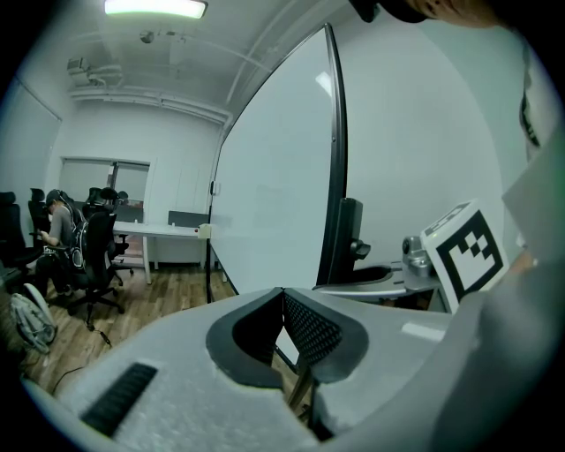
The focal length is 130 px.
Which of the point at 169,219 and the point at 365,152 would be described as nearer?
the point at 365,152

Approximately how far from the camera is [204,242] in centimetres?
225.3

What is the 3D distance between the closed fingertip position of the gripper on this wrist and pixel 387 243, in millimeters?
622

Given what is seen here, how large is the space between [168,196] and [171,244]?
0.829 metres

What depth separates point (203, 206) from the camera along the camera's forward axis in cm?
224.3

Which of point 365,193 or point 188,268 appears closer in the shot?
point 365,193

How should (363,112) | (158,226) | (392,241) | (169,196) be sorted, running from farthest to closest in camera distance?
(169,196) > (158,226) > (363,112) > (392,241)

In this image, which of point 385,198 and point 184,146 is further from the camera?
point 184,146

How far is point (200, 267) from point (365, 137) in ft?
9.364

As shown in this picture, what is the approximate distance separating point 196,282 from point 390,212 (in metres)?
2.351

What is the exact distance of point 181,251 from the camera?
6.603 feet

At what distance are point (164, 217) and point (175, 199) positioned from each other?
37.0 centimetres

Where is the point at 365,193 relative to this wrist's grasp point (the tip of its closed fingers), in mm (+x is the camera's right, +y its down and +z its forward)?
(419, -212, 506)

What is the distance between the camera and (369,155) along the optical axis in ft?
1.960

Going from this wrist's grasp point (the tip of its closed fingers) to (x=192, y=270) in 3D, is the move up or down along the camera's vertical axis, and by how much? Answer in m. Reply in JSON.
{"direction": "down", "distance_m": 0.759}

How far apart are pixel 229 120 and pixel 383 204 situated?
112.70 inches

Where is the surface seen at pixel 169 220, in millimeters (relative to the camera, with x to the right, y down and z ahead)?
(-1855, -66, 1783)

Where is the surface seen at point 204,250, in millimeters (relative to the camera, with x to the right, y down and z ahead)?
(-1471, 486, 2258)

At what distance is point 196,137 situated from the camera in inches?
79.17

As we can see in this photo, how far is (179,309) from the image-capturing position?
1106 millimetres

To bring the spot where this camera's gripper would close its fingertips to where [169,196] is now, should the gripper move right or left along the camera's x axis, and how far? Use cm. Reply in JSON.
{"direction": "left", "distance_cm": 197.7}

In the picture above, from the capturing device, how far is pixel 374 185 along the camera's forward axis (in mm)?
579

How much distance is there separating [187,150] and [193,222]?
136.4cm

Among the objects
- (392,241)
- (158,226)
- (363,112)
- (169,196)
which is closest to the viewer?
(392,241)

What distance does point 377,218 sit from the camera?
56.4cm

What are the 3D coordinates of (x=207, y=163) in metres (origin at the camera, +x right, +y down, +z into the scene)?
(-1.448, -1.155, 2.211)

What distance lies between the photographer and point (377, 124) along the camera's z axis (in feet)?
1.790
